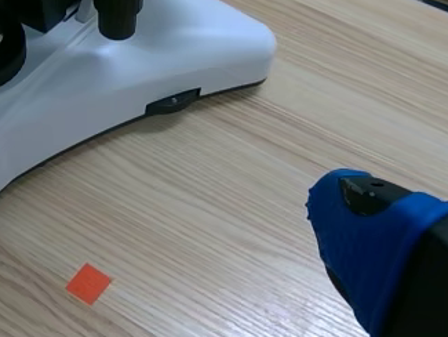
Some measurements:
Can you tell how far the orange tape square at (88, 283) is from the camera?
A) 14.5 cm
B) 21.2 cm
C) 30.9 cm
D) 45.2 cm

C) 30.9 cm

